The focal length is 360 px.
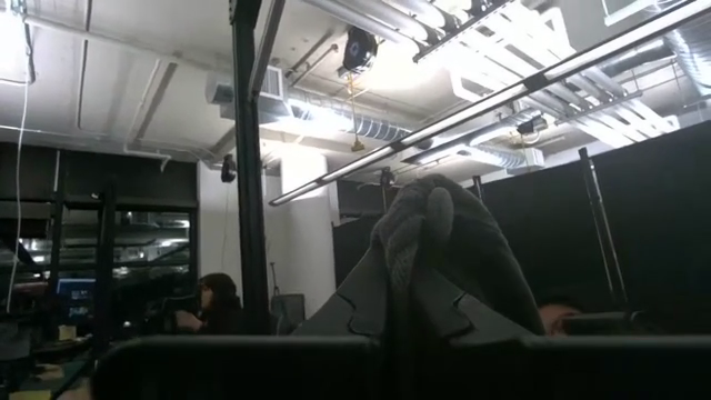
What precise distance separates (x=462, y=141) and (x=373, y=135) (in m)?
0.956

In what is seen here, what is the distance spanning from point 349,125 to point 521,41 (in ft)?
5.150

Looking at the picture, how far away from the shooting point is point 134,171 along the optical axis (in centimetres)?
406.1

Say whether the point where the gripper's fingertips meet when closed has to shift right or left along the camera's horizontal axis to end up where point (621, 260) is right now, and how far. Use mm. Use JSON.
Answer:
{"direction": "right", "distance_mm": 1098}

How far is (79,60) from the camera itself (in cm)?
266.4

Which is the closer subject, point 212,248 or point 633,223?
point 633,223

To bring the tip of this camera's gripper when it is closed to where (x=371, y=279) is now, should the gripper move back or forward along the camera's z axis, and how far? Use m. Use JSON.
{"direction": "back", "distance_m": 0.027}

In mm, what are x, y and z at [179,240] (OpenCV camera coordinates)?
(-2074, 432, 4165)

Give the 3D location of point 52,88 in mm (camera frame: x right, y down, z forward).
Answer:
(-2501, -944, 2918)

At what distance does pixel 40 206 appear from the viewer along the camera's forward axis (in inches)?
137.27

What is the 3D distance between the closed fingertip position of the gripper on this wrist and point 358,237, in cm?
273.7

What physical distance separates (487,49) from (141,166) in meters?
3.822

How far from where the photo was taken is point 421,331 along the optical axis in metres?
0.072

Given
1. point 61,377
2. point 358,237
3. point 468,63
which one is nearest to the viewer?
point 61,377

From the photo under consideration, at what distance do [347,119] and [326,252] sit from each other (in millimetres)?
1767

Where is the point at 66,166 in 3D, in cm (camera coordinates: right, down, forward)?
(-305.2, -39.0, 372.3)

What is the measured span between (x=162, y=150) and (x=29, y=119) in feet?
3.729

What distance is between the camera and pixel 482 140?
3.645 metres

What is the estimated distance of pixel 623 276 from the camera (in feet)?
4.860

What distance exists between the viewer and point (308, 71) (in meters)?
3.007

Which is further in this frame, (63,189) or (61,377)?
(63,189)

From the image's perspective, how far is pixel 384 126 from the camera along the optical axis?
3.445m

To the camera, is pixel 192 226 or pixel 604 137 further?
pixel 192 226

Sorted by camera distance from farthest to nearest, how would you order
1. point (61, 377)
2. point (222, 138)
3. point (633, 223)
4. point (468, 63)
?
point (222, 138), point (468, 63), point (61, 377), point (633, 223)

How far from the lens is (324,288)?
13.903ft

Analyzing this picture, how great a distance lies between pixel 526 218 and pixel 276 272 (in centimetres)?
354.3

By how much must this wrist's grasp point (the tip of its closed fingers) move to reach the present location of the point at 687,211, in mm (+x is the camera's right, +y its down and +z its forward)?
(1257, 13, 1260)
